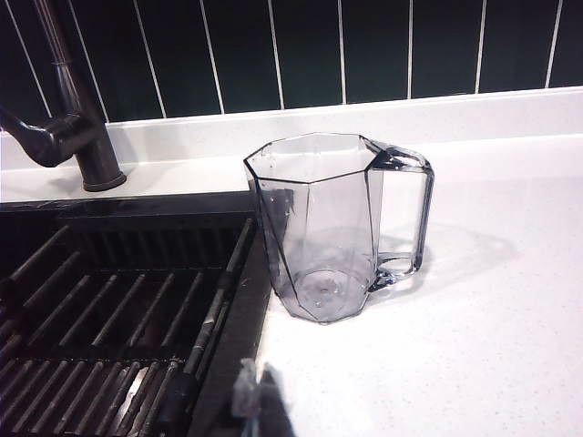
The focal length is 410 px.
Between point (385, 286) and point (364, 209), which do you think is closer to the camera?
point (364, 209)

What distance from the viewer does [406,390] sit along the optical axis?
0.212 metres

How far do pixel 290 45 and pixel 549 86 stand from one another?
0.998 ft

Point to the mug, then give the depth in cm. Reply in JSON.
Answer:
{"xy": [332, 228], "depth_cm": 23.1}

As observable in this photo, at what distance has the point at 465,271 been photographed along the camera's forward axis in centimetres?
29.2

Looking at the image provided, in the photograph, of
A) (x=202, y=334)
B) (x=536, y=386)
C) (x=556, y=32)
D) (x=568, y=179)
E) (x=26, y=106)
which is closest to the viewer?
(x=536, y=386)

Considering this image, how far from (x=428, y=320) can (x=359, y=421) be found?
81 mm

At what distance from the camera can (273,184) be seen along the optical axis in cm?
22.2

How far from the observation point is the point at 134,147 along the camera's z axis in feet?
1.808

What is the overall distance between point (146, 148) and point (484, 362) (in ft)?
1.560

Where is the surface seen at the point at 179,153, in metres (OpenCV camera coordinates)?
(-0.155, -0.085, 0.549)

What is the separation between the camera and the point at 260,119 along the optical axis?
20.38 inches

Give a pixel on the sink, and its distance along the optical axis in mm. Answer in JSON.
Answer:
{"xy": [119, 301], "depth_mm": 408}

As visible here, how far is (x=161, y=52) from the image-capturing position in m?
0.502

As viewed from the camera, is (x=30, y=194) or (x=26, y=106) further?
(x=26, y=106)

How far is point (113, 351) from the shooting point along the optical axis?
34.4 cm

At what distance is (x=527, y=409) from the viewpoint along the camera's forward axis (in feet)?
0.641

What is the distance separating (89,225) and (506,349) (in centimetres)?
38.5

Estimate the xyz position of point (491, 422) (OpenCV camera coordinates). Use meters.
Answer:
(0.090, 0.095, 0.191)
